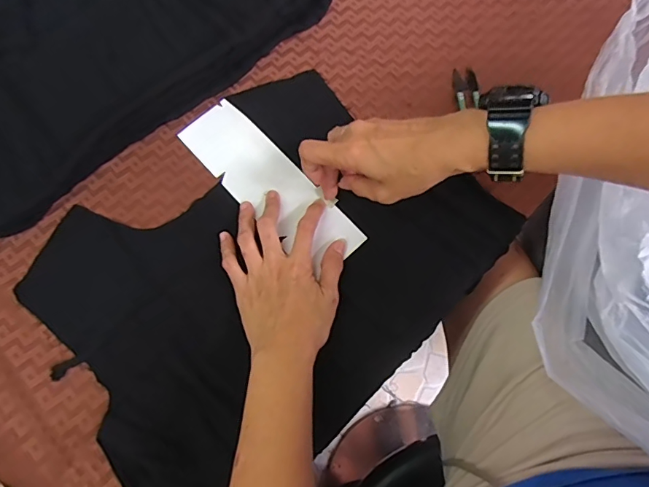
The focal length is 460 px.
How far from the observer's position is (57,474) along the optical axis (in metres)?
0.395

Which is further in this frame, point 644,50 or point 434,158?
point 644,50

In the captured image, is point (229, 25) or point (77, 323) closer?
point (77, 323)

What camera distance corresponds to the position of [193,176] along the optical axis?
19.30 inches

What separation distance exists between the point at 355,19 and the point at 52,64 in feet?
1.161

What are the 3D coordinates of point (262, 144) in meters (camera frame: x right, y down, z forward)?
(-0.067, -0.107, 0.495)

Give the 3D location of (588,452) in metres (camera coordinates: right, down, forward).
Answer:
(0.251, 0.199, 0.435)

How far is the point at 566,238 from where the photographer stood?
1.403ft

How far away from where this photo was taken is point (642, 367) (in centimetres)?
36.1

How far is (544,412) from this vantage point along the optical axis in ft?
1.559

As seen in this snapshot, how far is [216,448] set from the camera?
1.308ft

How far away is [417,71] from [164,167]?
1.001 ft

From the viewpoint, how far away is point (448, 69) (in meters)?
0.527

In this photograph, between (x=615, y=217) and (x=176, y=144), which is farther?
(x=176, y=144)

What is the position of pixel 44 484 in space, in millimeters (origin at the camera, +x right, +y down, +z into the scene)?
(-241, 208, 393)

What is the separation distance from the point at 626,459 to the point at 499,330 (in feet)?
0.566

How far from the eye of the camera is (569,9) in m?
0.540

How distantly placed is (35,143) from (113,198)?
0.105 metres

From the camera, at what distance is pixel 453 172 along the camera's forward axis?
0.353 m

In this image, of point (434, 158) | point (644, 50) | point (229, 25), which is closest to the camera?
point (434, 158)

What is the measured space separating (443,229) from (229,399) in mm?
261

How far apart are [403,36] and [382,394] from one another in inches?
29.61

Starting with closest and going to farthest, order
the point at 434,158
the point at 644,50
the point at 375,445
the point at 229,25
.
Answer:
the point at 434,158 < the point at 644,50 < the point at 229,25 < the point at 375,445
